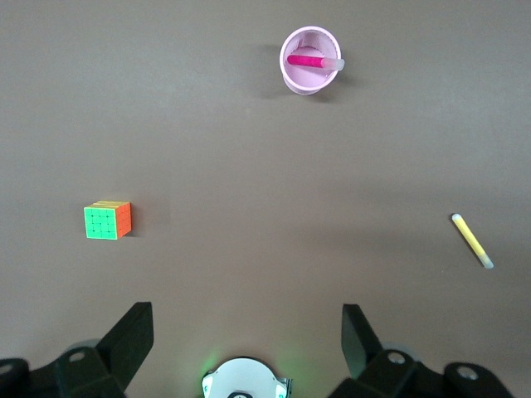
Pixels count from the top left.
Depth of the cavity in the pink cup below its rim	9.3 centimeters
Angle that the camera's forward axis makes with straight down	13 degrees
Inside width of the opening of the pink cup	8.3 centimeters
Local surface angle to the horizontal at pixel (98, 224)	2 degrees
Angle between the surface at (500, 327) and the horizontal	0 degrees
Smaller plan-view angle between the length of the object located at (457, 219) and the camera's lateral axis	52 degrees
